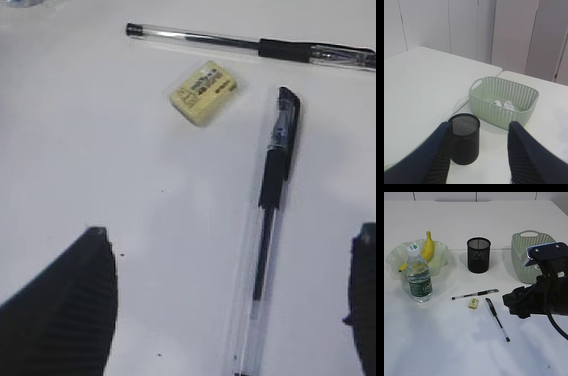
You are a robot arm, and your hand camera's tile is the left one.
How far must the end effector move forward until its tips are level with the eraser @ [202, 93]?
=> Roughly 6.9 inches ahead of the tips.
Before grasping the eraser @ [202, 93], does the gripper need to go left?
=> Yes.
